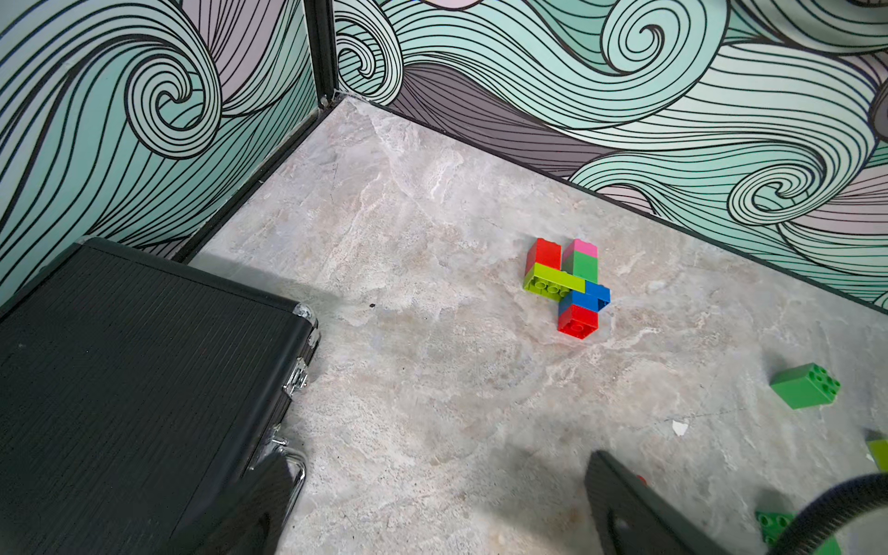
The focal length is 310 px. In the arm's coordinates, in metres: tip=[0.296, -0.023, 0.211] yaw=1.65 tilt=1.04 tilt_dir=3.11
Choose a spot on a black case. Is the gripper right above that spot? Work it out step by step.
Black case: pixel (120, 384)
Going straight down, the gripper lands at: (392, 481)
Error right in the image ≈ -0.196 m
Error up in the image ≈ 0.053 m
Image right, in the arm's axes = (cos(yaw), sin(yaw)) = (cos(1.65), sin(1.65)) = (-0.079, 0.997)
Image up, in the arm's axes = (-sin(yaw), cos(yaw)) = (-0.997, -0.079)
Move = error right × image right + error up × image up = -0.196 × (-0.079, 0.997) + 0.053 × (-0.997, -0.079) = (-0.037, -0.200) m
Goal = tip + move = (0.296, -0.023) + (-0.037, -0.200) = (0.259, -0.223) m
Distance to move = √((-0.037)² + (-0.200)²) = 0.203 m
Lined up (within 0.02 m)? 0.203 ≥ 0.02, so no
